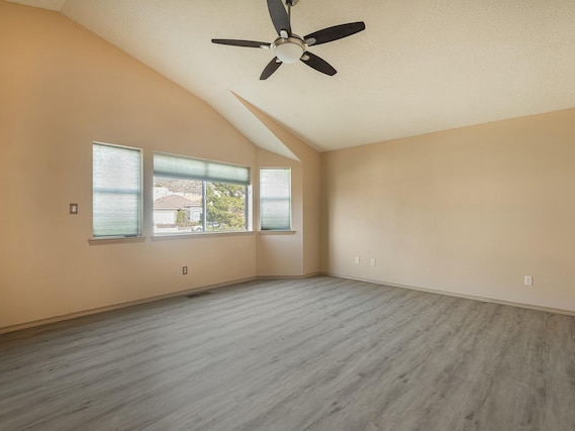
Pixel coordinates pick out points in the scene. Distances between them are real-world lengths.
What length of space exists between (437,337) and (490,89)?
9.91 ft

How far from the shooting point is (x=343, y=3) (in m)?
2.70

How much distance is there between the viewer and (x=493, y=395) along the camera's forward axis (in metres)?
2.04

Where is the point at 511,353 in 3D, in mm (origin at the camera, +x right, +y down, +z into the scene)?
(2041, 1262, 2655)

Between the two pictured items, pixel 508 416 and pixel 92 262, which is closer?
pixel 508 416

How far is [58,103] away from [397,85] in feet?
13.7

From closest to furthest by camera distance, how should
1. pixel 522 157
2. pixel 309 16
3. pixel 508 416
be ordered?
pixel 508 416
pixel 309 16
pixel 522 157

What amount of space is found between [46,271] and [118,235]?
2.85 feet

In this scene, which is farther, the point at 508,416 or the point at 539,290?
the point at 539,290

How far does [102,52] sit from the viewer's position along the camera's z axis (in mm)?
3807

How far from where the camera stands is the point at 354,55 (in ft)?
10.8

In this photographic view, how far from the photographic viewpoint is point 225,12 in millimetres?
3042

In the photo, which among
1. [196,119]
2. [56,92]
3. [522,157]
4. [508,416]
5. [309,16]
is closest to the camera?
[508,416]

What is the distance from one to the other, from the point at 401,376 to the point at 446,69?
3258mm

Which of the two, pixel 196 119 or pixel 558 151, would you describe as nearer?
pixel 558 151

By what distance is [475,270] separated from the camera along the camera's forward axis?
435 centimetres

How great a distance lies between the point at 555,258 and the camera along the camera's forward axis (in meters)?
3.78

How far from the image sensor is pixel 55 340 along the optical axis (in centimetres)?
289

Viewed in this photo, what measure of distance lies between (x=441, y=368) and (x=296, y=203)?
384 centimetres

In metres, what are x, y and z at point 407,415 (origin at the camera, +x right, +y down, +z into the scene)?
(0.75, 1.25, 1.82)

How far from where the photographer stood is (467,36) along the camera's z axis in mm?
2838

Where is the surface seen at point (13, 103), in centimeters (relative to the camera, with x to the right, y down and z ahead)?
(-301, -123, 312)

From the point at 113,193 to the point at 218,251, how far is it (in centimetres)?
189
